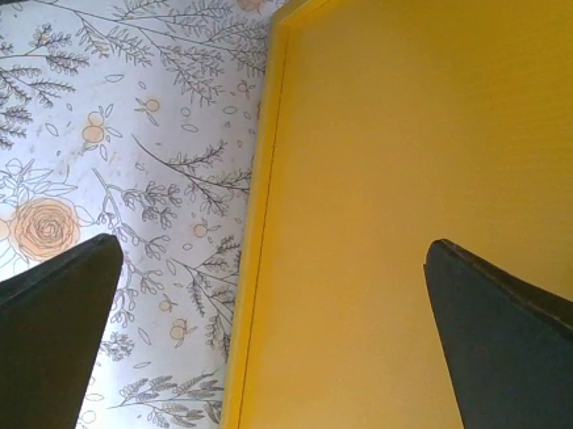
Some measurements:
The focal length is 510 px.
Range to the spot at pixel (308, 347)?
I'd say 26.9 centimetres.
i need the depth for the spot at pixel (4, 311)
I'd say 9.0 centimetres.
The spot at pixel (544, 278) is it farther from camera than the spot at pixel (54, 217)? Write 1 for yes and 0 for no.
0
If I'm looking through this camera, how far away is the spot at pixel (201, 227)?
Close to 34.8 centimetres.
How far does the camera sit from the spot at pixel (327, 324)?
Depth: 25.5 centimetres.
Estimate the distance between the camera and the spot at pixel (243, 24).
About 35.4 centimetres from the camera.
